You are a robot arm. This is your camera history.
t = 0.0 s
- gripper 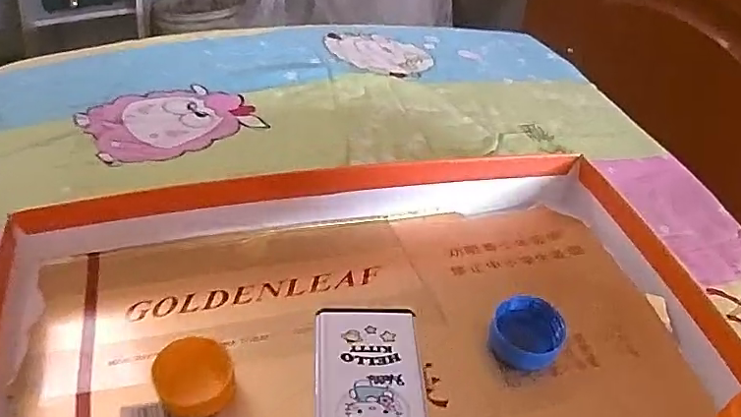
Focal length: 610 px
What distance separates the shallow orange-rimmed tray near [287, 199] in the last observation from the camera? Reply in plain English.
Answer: It's roughly 11.1 inches from the lens.
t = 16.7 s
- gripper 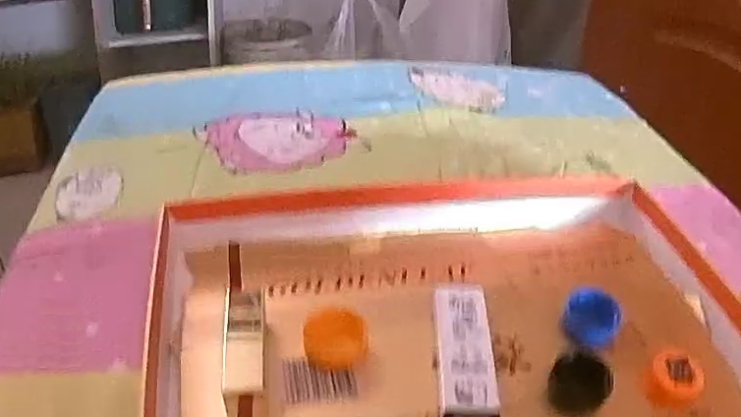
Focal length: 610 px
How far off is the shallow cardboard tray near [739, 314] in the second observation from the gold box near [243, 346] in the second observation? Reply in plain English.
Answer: Just about 10.1 inches.
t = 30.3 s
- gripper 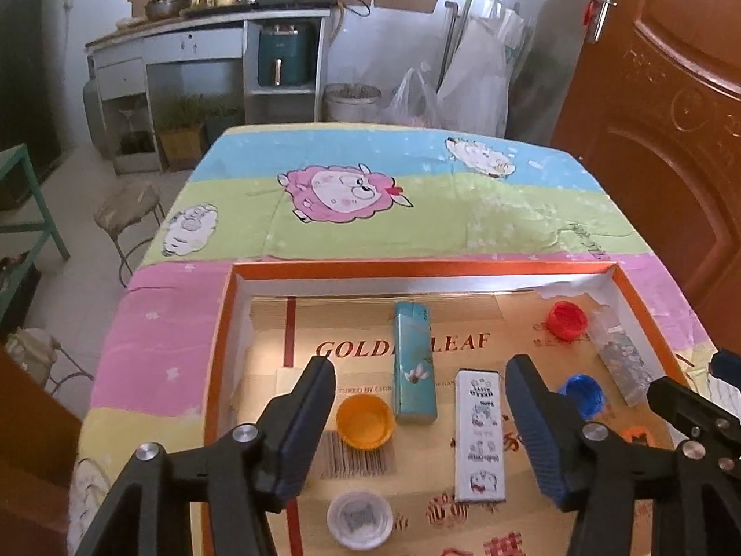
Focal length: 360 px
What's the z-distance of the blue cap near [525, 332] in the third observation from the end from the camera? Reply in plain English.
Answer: Maybe 9.5 inches.
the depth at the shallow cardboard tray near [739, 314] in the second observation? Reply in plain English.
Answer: Looks like 11.3 inches.
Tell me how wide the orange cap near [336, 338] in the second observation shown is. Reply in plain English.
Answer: Somewhere near 1.2 inches.
